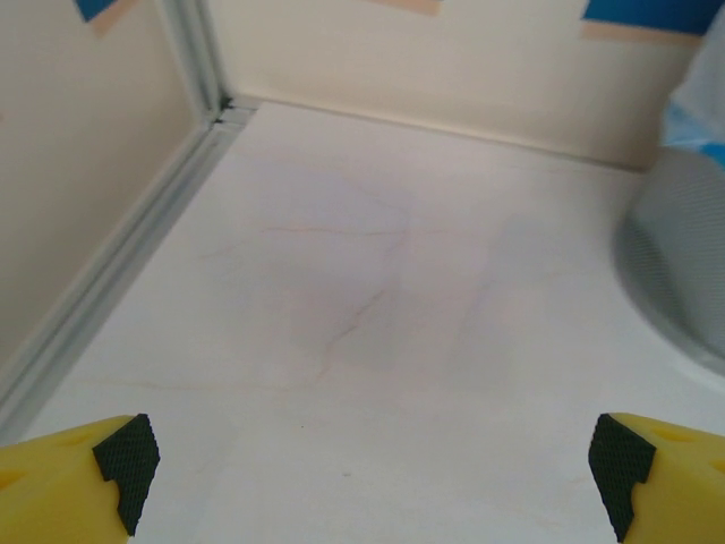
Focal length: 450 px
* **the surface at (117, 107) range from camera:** 42.4 centimetres
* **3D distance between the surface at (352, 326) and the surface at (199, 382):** 12.2 centimetres
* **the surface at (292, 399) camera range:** 32.1 centimetres
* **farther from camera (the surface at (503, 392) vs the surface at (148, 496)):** The surface at (503, 392)
